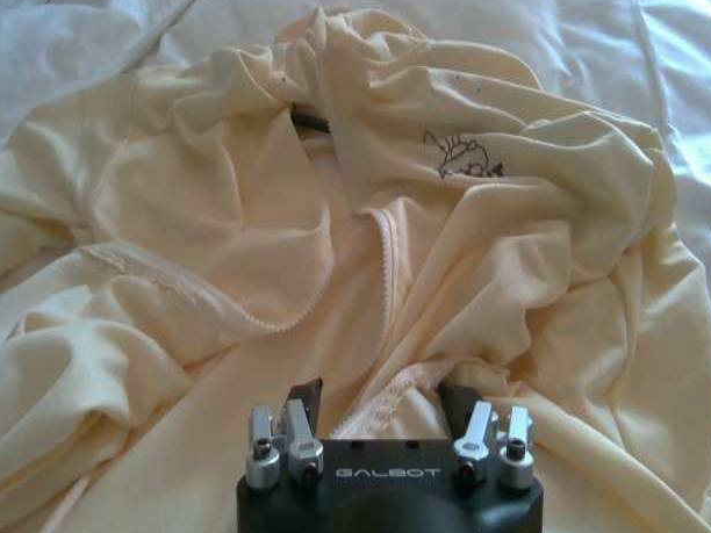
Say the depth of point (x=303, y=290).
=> 25.9cm
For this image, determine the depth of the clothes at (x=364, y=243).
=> 28.4cm
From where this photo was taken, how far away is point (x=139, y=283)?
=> 26.1cm
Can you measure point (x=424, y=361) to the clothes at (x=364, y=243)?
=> 9.3cm
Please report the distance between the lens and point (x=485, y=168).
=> 30.0cm
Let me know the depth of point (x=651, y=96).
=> 36.5cm
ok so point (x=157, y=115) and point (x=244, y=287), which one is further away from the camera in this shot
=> point (x=157, y=115)
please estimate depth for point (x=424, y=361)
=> 21.6cm
